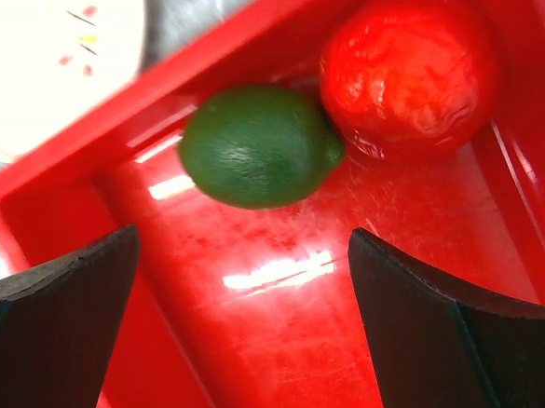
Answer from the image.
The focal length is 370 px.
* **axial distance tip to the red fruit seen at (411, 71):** 4.8 cm
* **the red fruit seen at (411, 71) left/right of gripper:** right
